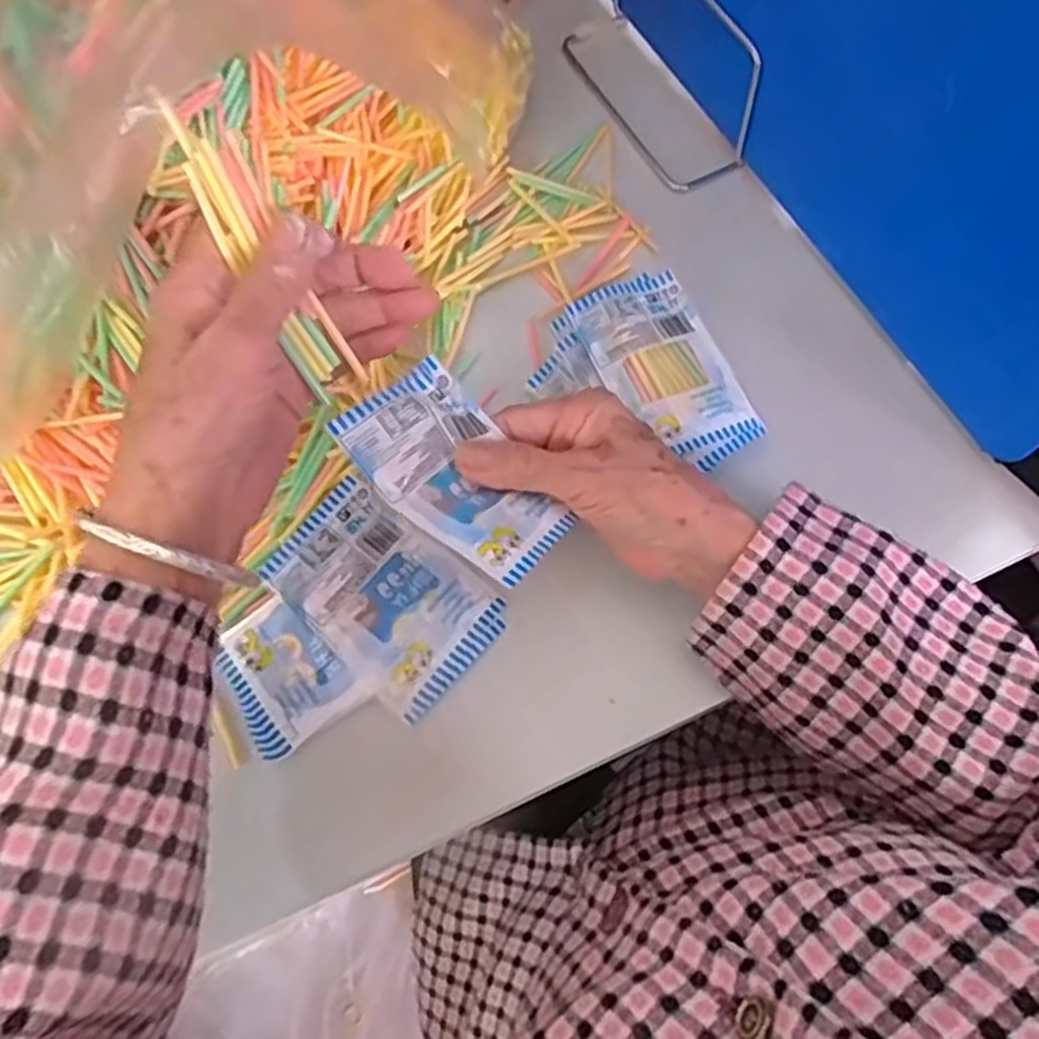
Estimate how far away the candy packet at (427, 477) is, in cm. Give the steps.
Edge pixels: (379, 392), (532, 569)
Real span ≈ 10.0 cm
Span in pixels = sqrt((532 - 379)^2 + (569 - 392)^2) = 234 px
Focal length ≈ 780 px
Depth = focal length * real span / span in pixels = 780 * 10.0 / 234 = 33.3 cm
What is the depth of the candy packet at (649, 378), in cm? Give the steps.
Edge pixels: (600, 288), (715, 466)
Real span ≈ 11.3 cm
Span in pixels = sqrt((715 - 600)^2 + (466 - 288)^2) = 212 px
Depth = focal length * real span / span in pixels = 780 * 11.3 / 212 = 41.6 cm
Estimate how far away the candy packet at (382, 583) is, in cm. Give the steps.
Edge pixels: (307, 517), (466, 671)
Real span ≈ 10.9 cm
Span in pixels = sqrt((466 - 307)^2 + (671 - 517)^2) = 221 px
Depth = focal length * real span / span in pixels = 780 * 10.9 / 221 = 38.5 cm
